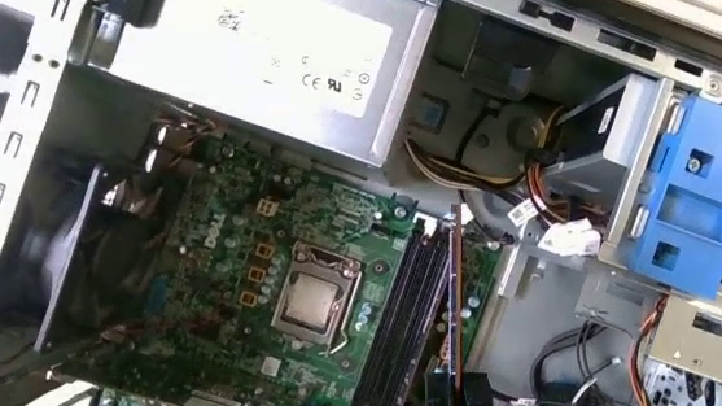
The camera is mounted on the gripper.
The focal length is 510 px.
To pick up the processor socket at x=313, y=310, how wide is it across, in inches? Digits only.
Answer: 1.9
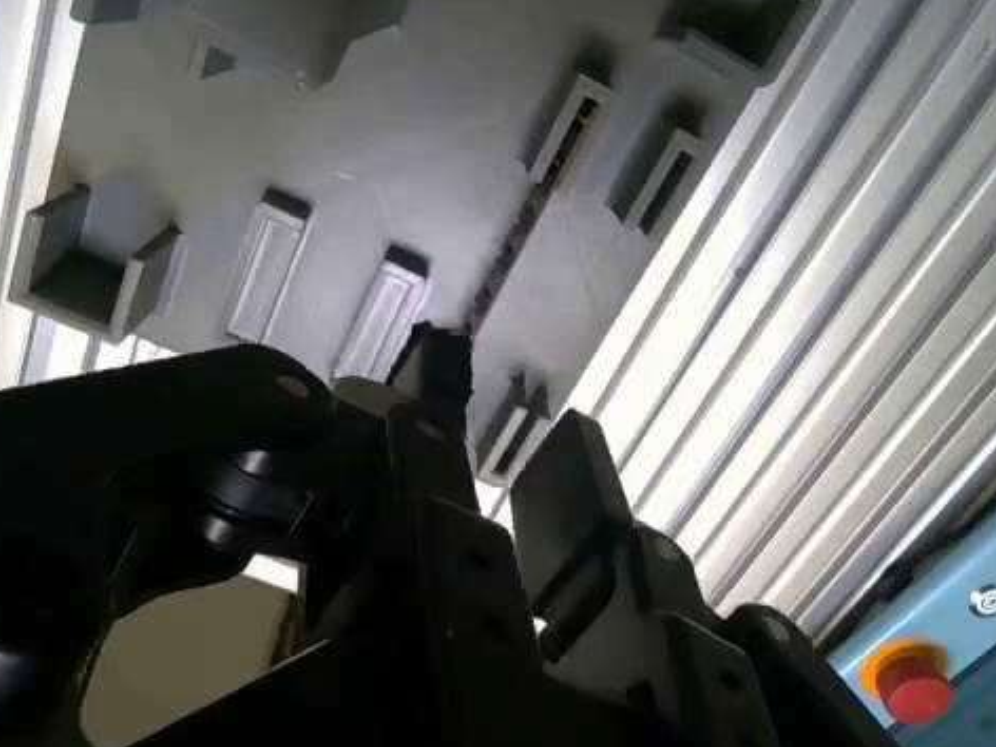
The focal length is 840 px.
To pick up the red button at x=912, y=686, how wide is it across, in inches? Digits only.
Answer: 1.1
